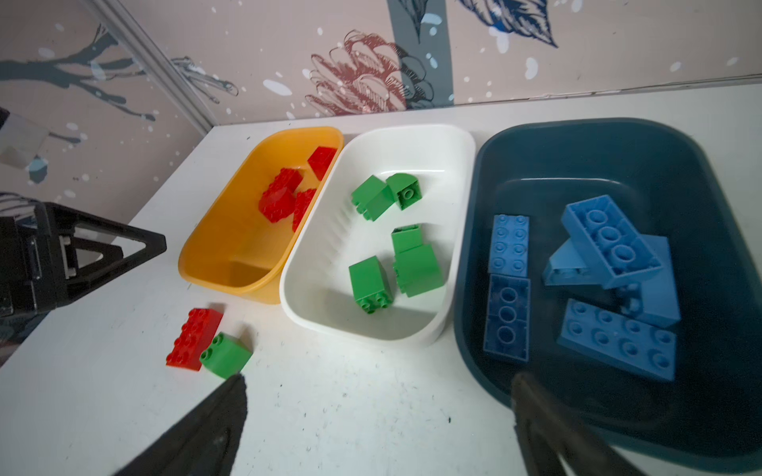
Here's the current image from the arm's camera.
Prompt: Looking at the white container at pixel (432, 151), would the small blue brick at pixel (628, 344) have to come closer to the camera or go farther from it to end up there?
Response: Farther.

Prompt: In the wrist camera's frame, what's the left/right, up/down and forward/back translation from the small blue brick at pixel (628, 344) to the green brick at pixel (371, 291)?
Response: 0.183 metres left, 0.021 metres up and 0.069 metres forward.

Prompt: Pretend the robot grabs the small blue brick at pixel (628, 344) and brings it to the white container at pixel (432, 151). Does the gripper carry it left or right in the frame?
Response: Left.

Prompt: Direction in the image for moving the small blue brick at pixel (628, 344) to the white container at pixel (432, 151)? Answer up or down.
Response: Up.

